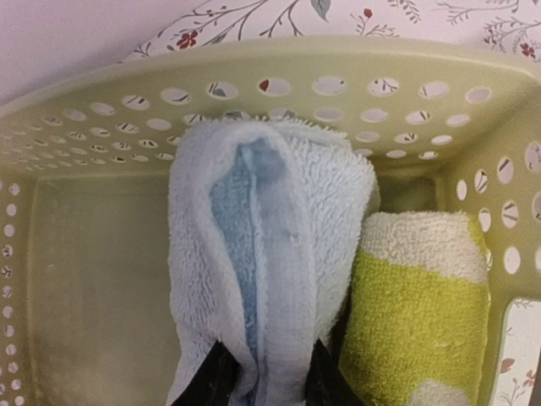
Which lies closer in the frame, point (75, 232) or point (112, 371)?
point (112, 371)

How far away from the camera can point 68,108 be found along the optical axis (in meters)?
0.083

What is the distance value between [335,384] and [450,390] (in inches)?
1.64

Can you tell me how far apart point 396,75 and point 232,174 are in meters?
0.051

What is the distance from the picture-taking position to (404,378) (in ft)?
0.224

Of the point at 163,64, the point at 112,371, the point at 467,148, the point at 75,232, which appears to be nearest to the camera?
the point at 163,64

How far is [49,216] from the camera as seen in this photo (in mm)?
163

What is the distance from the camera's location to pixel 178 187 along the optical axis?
0.282 ft

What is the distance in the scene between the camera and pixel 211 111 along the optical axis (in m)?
0.088

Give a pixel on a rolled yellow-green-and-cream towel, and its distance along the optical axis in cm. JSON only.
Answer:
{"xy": [414, 314], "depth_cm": 7.2}

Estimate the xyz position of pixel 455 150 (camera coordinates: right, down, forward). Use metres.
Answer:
(0.076, -0.019, 0.099)

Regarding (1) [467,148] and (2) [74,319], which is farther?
(2) [74,319]

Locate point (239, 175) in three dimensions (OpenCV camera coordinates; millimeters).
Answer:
(-8, -6, 78)

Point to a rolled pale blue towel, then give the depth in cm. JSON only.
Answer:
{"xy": [270, 255], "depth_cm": 7.3}

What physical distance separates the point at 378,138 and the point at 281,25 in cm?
11.1

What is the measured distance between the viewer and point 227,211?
77 millimetres

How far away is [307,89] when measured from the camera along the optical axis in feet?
0.244

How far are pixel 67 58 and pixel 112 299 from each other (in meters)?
0.167

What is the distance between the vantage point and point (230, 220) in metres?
0.076

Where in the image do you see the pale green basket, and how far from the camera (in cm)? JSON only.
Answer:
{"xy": [94, 127], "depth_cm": 9.8}
